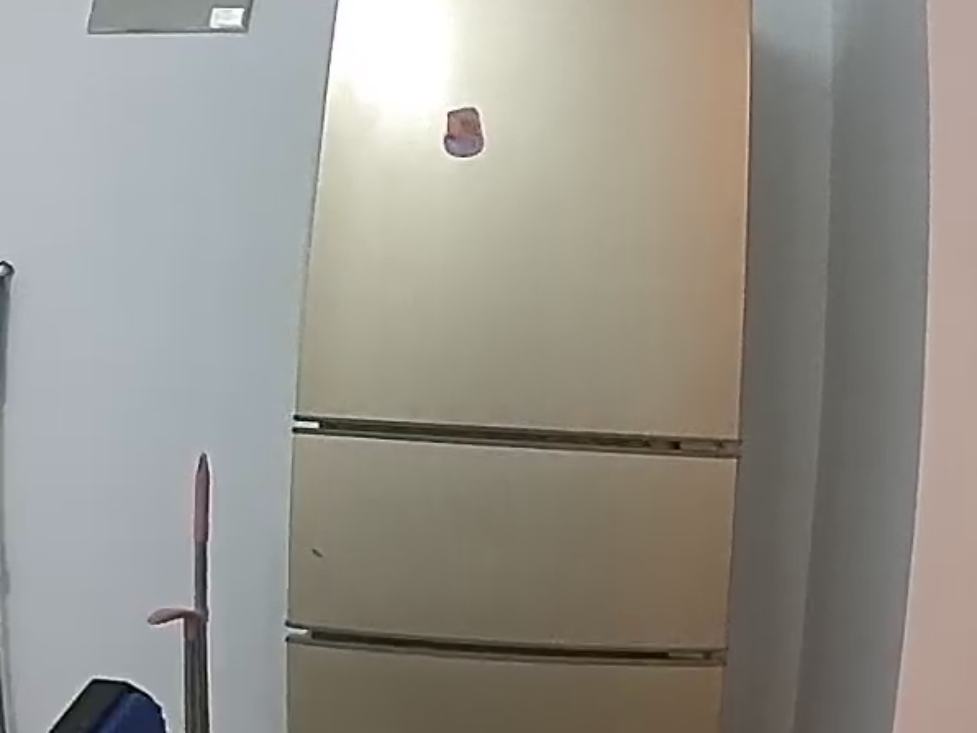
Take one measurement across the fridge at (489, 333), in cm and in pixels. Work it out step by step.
Physical size: about 52.0 cm
Endpoints: (301, 327), (742, 342)
Size in pixels = sqrt((742 - 301)^2 + (342 - 327)^2) = 441 px
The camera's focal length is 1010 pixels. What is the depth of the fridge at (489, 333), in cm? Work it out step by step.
Depth = focal length * physical size / size in pixels = 1010 * 52.0 / 441 = 119.1 cm
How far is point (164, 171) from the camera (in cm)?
165.6
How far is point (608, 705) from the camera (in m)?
1.149
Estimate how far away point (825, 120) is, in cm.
174.3
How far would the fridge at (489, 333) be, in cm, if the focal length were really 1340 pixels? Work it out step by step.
Depth = focal length * physical size / size in pixels = 1340 * 52.0 / 441 = 158.0 cm
